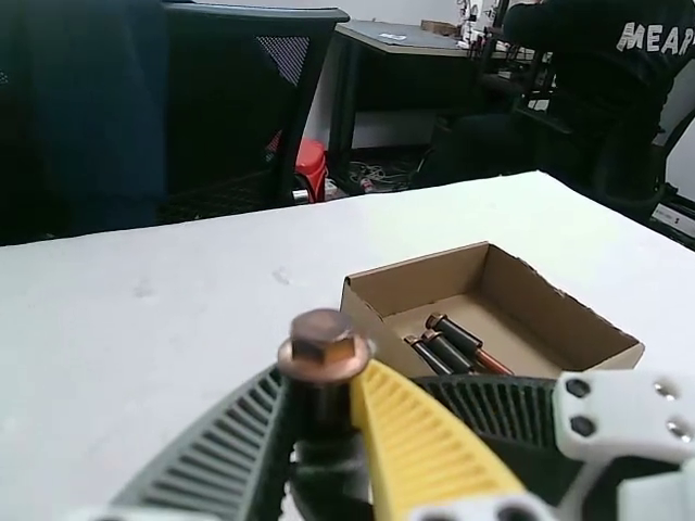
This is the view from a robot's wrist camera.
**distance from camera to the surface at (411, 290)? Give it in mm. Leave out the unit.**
392

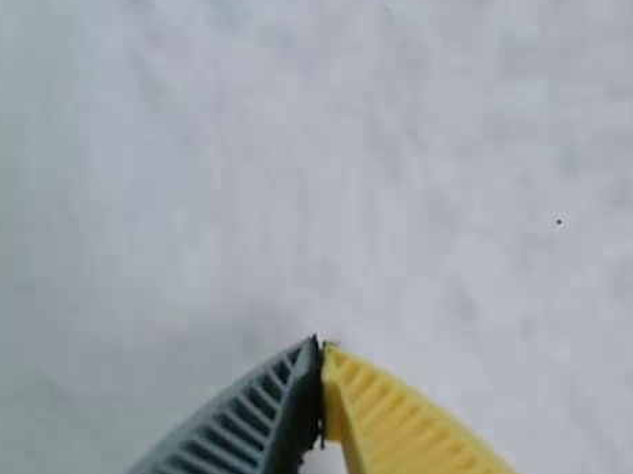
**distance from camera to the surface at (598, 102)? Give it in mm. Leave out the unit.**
143

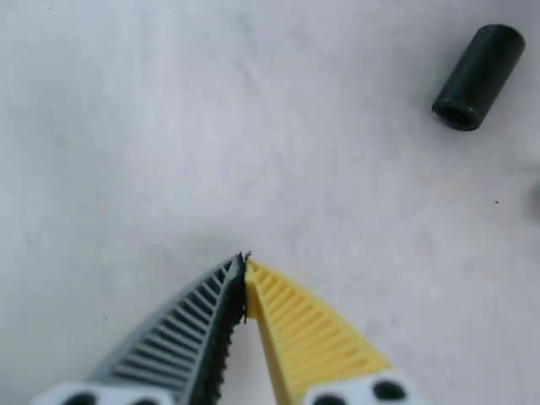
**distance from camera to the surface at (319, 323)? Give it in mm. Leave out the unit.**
97

